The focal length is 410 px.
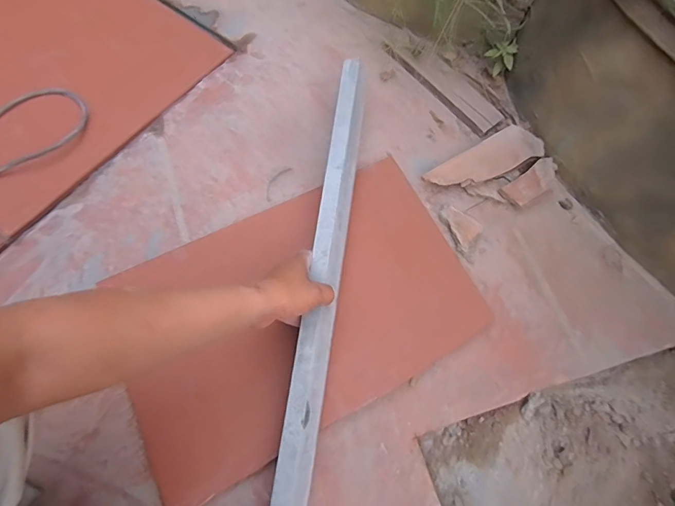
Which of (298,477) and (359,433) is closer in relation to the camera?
(298,477)

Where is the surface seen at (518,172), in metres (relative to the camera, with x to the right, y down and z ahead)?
(0.303, -0.135, 0.688)

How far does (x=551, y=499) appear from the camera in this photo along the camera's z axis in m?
0.576

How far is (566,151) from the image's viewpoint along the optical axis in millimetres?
675

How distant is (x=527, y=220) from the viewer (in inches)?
26.33

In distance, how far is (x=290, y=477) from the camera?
466 millimetres

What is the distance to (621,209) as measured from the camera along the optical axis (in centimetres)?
62.3

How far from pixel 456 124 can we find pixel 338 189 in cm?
30.2

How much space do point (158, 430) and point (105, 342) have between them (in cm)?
29.0

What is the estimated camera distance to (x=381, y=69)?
0.767 metres

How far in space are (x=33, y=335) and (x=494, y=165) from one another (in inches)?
25.29

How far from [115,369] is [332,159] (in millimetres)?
387

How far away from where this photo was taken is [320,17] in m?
0.828

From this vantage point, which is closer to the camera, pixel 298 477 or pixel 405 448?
pixel 298 477

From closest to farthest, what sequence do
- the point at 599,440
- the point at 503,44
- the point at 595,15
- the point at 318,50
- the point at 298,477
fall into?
the point at 298,477 < the point at 595,15 < the point at 599,440 < the point at 503,44 < the point at 318,50

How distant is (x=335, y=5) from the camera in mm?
842

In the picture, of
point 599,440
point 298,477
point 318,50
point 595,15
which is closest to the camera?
point 298,477

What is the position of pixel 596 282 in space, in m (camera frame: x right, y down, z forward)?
(0.414, 0.047, 0.658)

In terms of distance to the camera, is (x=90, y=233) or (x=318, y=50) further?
(x=318, y=50)

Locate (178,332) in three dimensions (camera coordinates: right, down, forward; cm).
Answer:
(-14.2, 7.2, 36.8)

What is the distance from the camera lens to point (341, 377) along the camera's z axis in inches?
22.42

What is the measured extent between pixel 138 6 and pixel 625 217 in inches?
38.35

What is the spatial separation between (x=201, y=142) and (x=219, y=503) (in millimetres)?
543
